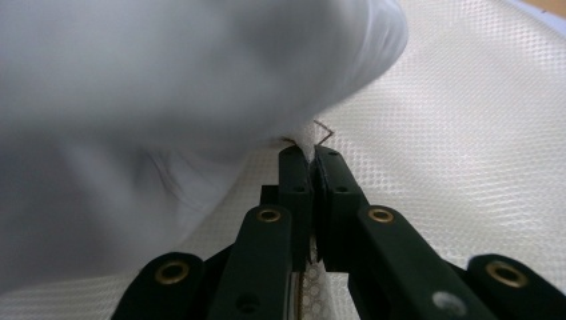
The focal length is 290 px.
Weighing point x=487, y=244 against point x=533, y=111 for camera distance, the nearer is point x=487, y=244.
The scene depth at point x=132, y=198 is 0.16 metres.
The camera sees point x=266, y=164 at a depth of 0.17 metres.
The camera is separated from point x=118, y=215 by 0.16 metres.
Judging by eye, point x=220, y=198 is 0.17 metres from the camera.
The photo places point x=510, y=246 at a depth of 0.16 metres.
